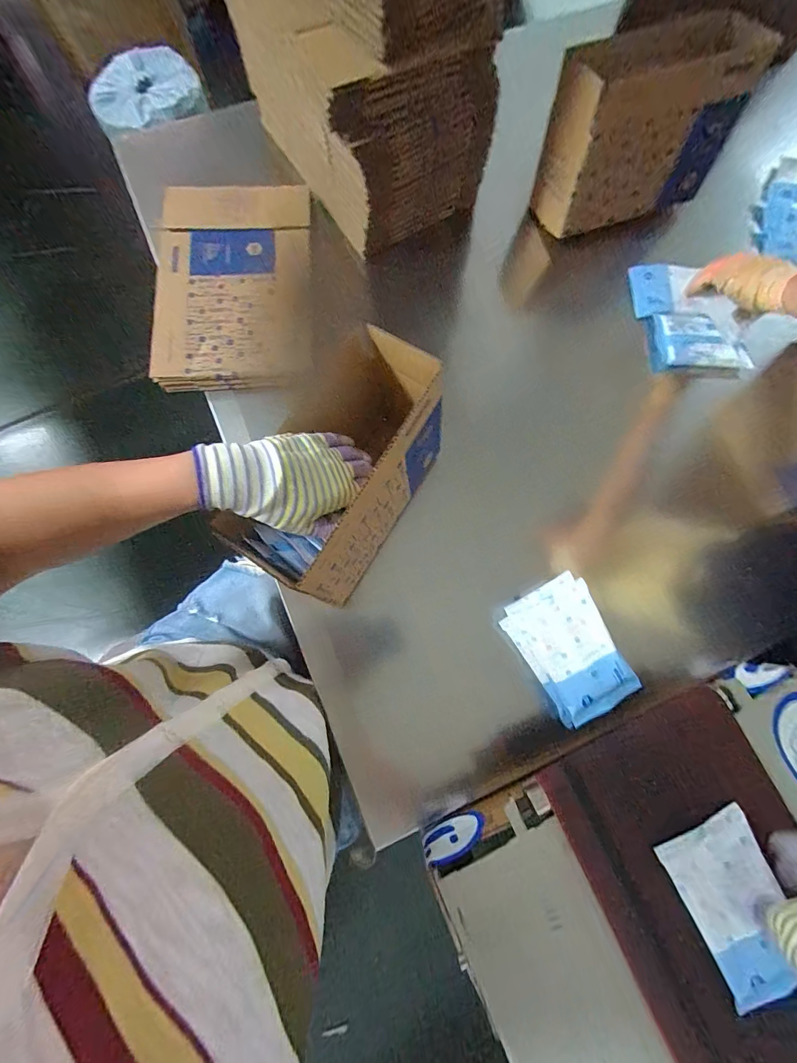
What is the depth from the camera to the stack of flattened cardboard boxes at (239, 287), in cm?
56.2
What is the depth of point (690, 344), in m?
0.57
